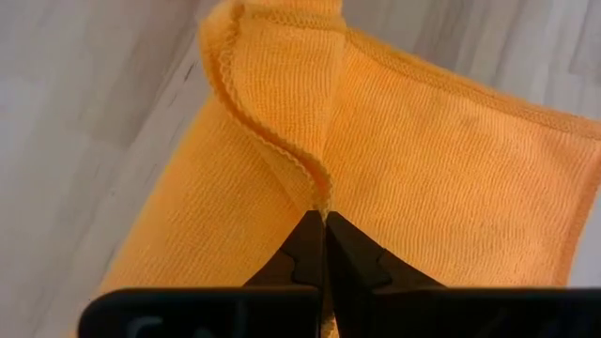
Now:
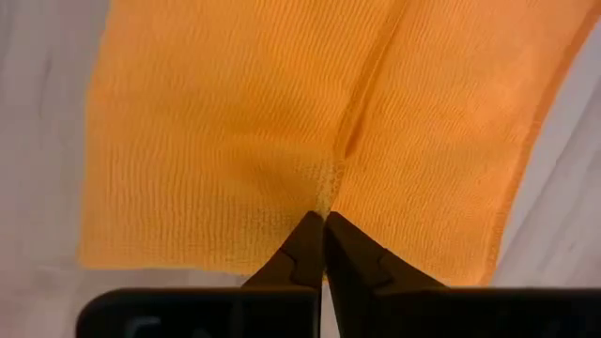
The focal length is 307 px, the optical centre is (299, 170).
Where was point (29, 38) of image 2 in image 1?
[110, 236]
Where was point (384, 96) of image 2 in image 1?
hidden
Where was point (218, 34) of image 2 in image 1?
[262, 227]
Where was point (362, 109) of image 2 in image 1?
hidden
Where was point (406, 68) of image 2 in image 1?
[428, 245]
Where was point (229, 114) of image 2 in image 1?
hidden
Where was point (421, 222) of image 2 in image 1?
out of view
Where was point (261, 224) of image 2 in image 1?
out of view
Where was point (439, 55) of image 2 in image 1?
[457, 233]
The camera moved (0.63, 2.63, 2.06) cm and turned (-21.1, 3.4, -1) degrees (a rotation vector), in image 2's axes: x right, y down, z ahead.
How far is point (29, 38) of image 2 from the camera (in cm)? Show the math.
Same point in image 1: (110, 236)
Lens distortion: small
Corrected for the turn = (110, 236) rotated by (21.1, -3.4, 1) degrees = (85, 118)
Shift in y = 118 - 38 = 80 px
Pixels from centre = 118 - 170 = -52 px
Depth = (focal length * move down - pixels from centre * move ahead) / shift = (307 * 2.63 - (-52) * 2.06) / 80 = (807.41 - (-107.12)) / 80 = 914.53 / 80 = 11.4 cm
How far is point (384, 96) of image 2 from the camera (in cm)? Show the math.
Same point in image 1: hidden, so can't triangulate
Depth ≈ 13.5 cm
